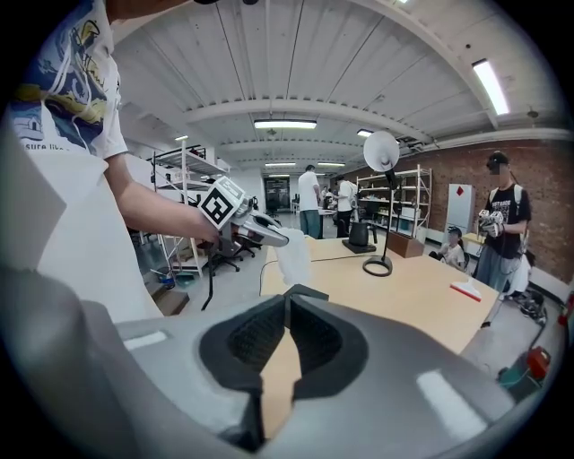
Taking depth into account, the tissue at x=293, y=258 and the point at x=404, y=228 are four hundred fifty-eight centimetres apart.
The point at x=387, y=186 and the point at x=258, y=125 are four hundred twenty-four centimetres apart.
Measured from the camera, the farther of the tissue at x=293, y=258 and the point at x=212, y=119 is the point at x=212, y=119.
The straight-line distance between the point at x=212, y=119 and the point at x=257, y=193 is two hundred ninety-eight centimetres.
